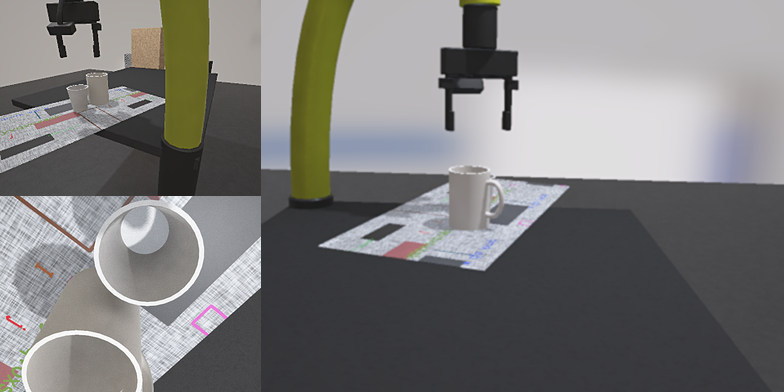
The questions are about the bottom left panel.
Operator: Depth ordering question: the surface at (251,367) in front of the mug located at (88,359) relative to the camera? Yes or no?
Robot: No
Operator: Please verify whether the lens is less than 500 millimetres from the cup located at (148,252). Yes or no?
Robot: Yes
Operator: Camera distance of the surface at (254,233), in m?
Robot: 0.24 metres
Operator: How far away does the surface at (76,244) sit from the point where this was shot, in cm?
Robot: 25 centimetres
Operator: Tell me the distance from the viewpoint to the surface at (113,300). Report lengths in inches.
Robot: 8 inches
